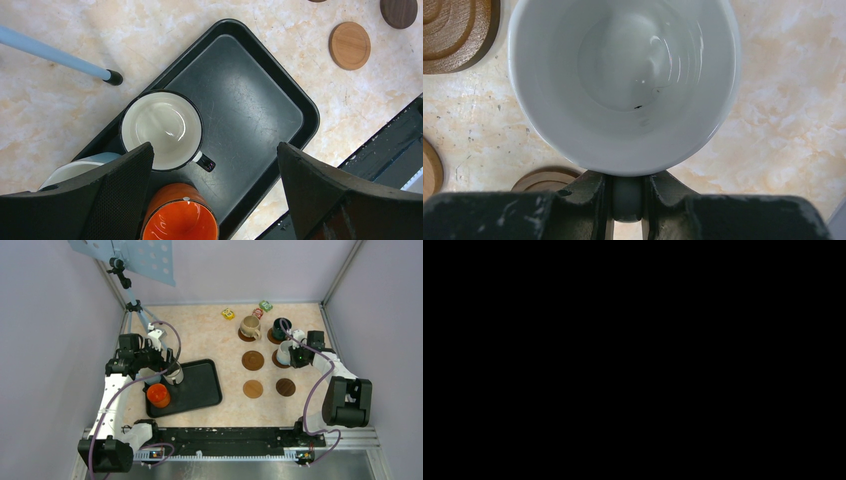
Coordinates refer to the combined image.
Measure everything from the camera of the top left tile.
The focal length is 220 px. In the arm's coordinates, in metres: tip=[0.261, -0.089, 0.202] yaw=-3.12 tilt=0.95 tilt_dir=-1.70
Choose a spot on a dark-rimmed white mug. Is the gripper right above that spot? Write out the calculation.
Dark-rimmed white mug: pixel (161, 128)
Spot straight below the gripper: (198, 142)
Gap right in the picture ~ -0.040 m
Gap up in the picture ~ 0.016 m
Picture right, in the arm's axes = (cos(yaw), sin(yaw)) = (cos(-3.12), sin(-3.12)) = (-1.000, -0.022)
Picture up, in the arm's axes = (-sin(yaw), cos(yaw)) = (0.022, -1.000)
Move = gap right * picture right + gap up * picture up = -0.040 * (-1.000, -0.022) + 0.016 * (0.022, -1.000) = (0.040, -0.015) m
Goal = tip + move = (0.261, -0.089) + (0.040, -0.015) = (0.301, -0.104) m
Distance to move = sqrt(0.040**2 + (-0.015)**2) = 0.043 m
Lined up (within 0.02 m)? 0.043 >= 0.02, so no
